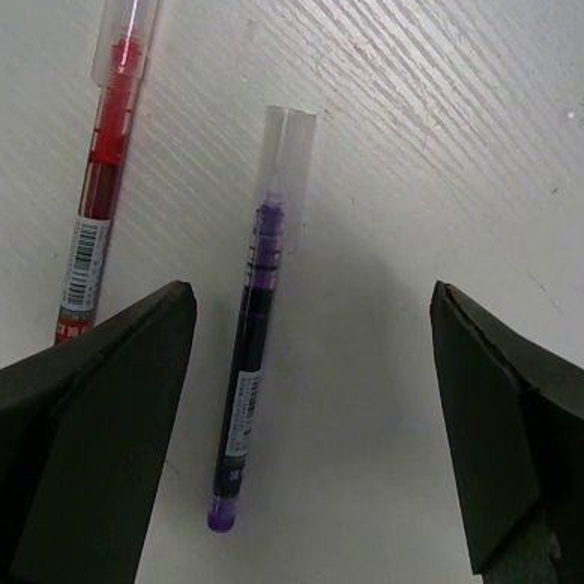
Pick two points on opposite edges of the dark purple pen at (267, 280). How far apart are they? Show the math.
Actual size: about 14.0 cm
Opposite edges: (231, 528), (292, 110)
Size in the image = sqrt((292 - 231)^2 + (528 - 110)^2) = 422 px
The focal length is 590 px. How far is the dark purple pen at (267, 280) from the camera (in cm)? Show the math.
Depth = focal length * actual size / size in the image = 590 * 14.0 / 422 = 19.6 cm
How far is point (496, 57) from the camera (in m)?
0.182
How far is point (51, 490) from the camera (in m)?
0.077
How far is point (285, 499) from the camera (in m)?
0.202
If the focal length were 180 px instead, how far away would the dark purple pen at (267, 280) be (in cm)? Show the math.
Depth = focal length * actual size / size in the image = 180 * 14.0 / 422 = 6.0 cm
